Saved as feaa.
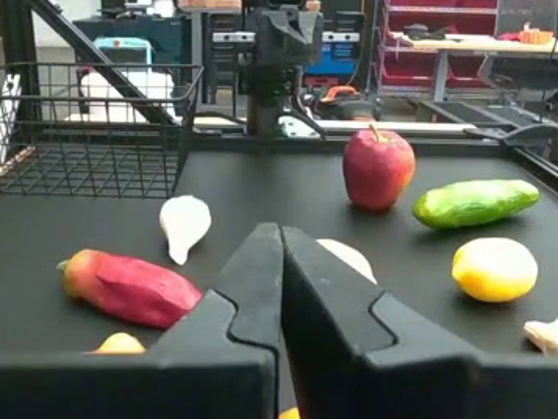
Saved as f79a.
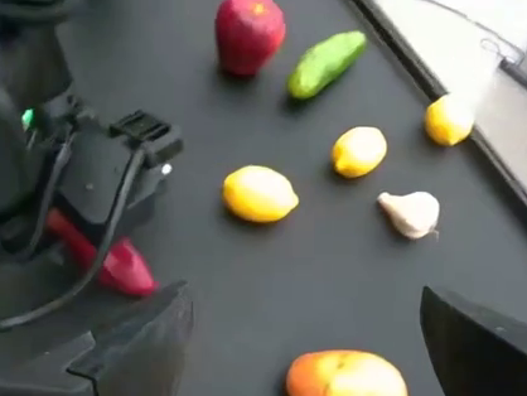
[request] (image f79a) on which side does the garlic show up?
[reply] Right.
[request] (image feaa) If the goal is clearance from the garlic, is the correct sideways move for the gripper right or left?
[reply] Right.
